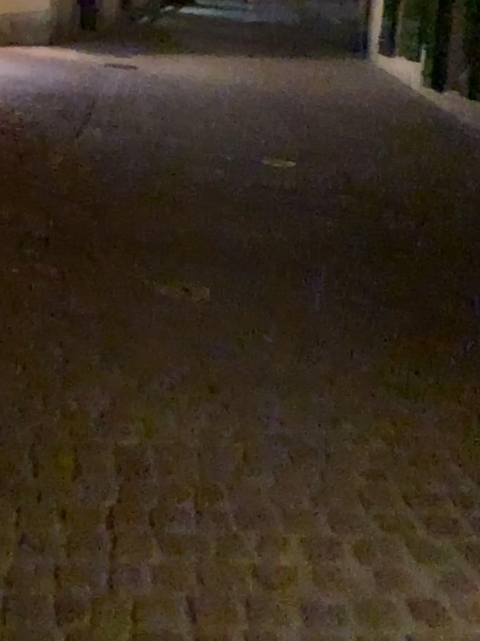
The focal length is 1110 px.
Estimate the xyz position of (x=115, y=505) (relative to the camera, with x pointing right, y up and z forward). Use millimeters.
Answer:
(-290, -424, 2632)

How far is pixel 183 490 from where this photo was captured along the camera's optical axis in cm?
272

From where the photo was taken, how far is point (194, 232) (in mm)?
4923

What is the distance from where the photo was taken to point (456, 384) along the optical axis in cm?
347

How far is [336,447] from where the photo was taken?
3.00 metres

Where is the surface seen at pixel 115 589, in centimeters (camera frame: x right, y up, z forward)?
(-25, -54, 230)

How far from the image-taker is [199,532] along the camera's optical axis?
8.33 feet

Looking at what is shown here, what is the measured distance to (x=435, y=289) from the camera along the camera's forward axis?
14.3 feet

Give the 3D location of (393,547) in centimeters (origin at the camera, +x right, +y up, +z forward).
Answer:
(33, -48, 253)

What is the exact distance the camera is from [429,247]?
193 inches

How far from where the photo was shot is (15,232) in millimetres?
4748

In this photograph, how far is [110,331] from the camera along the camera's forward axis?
147 inches
